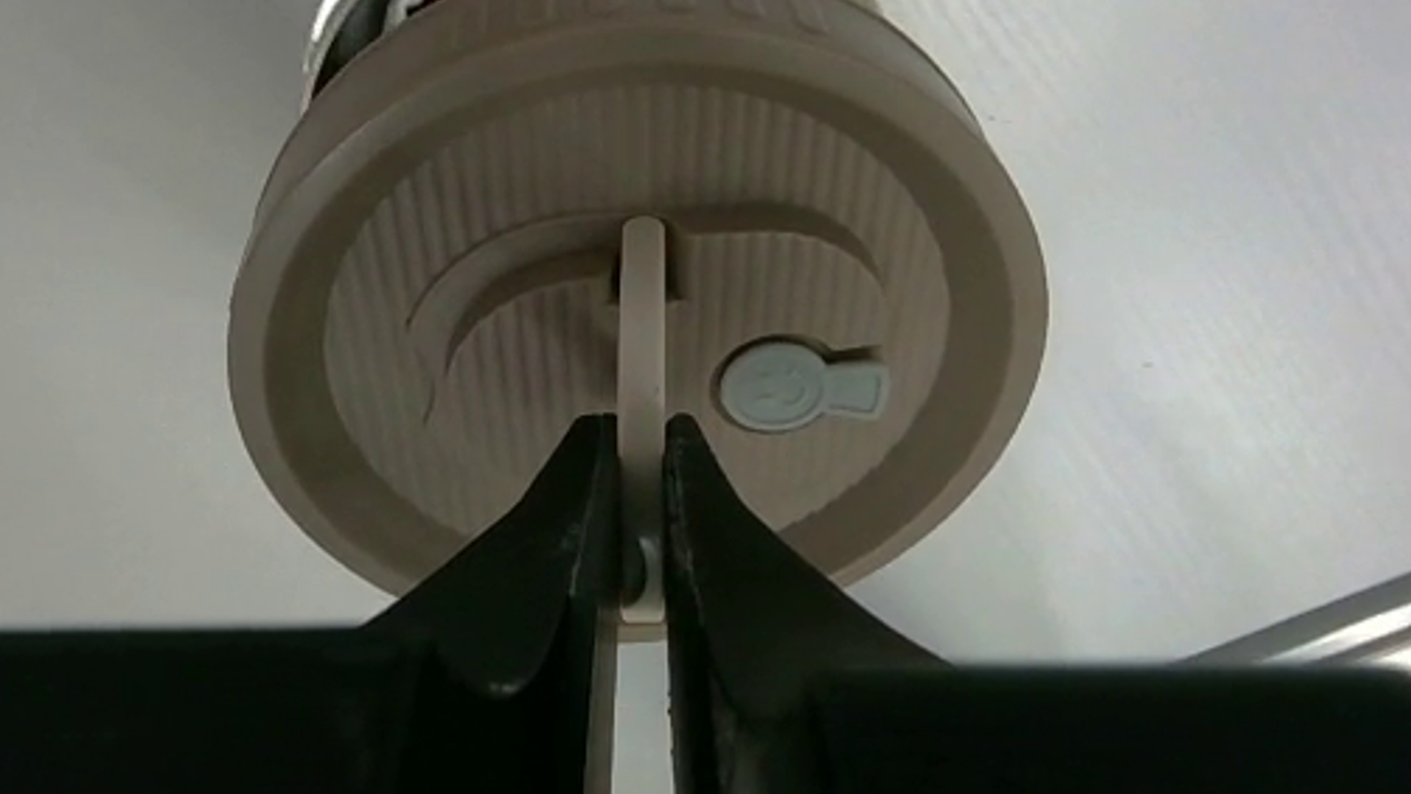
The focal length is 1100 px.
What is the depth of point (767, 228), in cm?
14.3
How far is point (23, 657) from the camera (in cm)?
3.4
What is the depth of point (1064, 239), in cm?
26.5
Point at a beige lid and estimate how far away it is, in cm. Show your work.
Pixel: (424, 326)
Opposite edges: (240, 278), (1039, 258)
Span in pixels = sqrt((1039 - 240)^2 + (278 - 258)^2) = 799 px
Physical span ≈ 10.7 cm
Depth = focal length * physical span / span in pixels = 1100 * 10.7 / 799 = 14.7 cm
